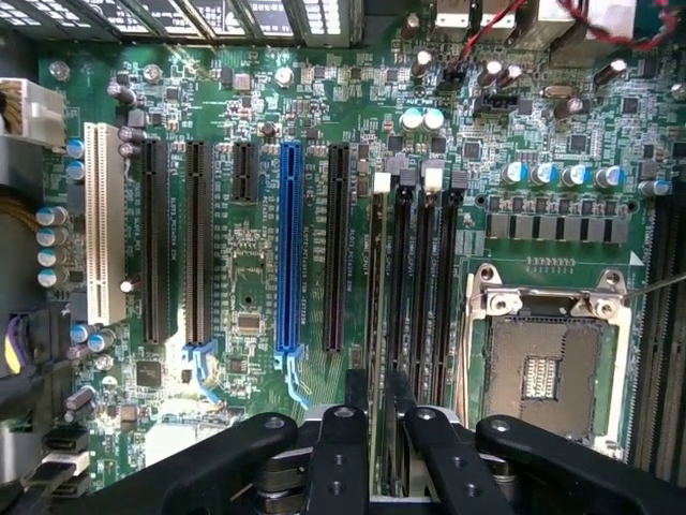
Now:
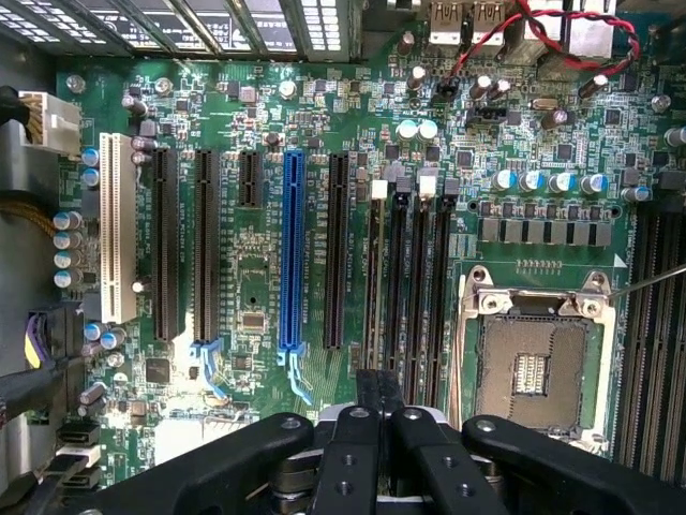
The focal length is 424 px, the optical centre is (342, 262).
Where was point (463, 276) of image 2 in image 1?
[470, 274]
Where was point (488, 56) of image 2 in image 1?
[497, 40]
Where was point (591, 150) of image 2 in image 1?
[606, 141]
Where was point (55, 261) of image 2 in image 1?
[38, 259]
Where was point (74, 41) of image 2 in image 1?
[56, 24]
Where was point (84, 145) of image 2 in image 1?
[69, 136]
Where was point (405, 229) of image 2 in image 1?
[409, 224]
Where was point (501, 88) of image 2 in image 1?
[511, 74]
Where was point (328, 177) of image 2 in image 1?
[327, 170]
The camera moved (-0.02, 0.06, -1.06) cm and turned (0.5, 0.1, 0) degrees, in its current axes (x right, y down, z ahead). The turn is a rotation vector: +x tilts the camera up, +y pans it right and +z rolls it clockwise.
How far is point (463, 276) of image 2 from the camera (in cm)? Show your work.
In image 1: (470, 274)
Lens distortion: small
With the camera's turn undone = (470, 274) rotated by (-0.5, -0.1, 0) degrees = (469, 278)
Shift in x = 469 − 463 = 6 px, too small to triangulate
Depth by eye ≈ 19.1 cm
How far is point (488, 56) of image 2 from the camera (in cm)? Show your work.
In image 1: (497, 40)
Lens distortion: small
With the camera's turn undone = (497, 40) rotated by (-0.5, -0.1, 0) degrees = (495, 45)
Shift in y = 45 − 56 = -11 px
Pixels from centre = 45 − 262 = -217 px
Depth = (focal length × move down − pixels from centre × move ahead) / shift = (424 × 0.06 − (-217) × (-1.06)) / (-11) = (25.44 − 230.02) / (-11) = -204.58 / (-11) = 18.6 cm
